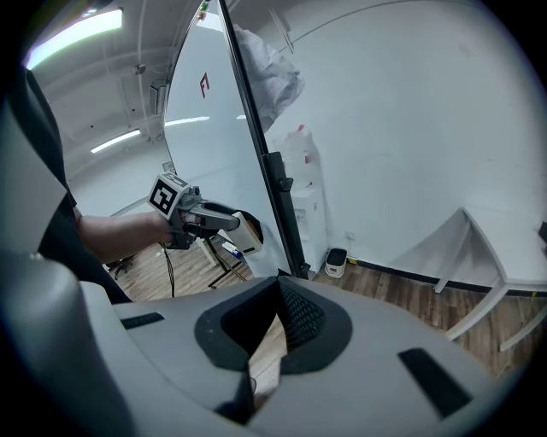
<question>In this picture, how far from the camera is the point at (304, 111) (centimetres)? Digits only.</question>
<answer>85.0</answer>
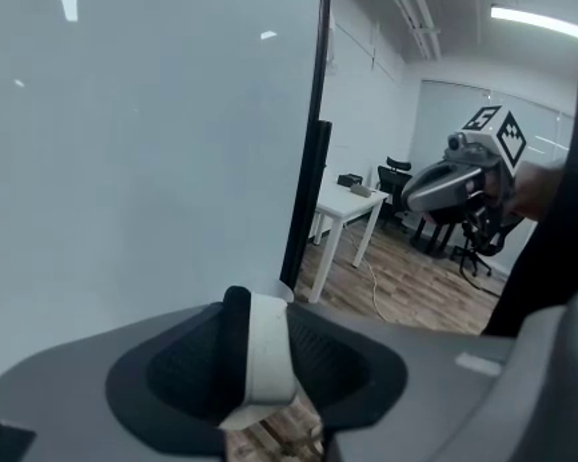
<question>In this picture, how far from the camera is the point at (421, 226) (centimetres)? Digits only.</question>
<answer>292.5</answer>
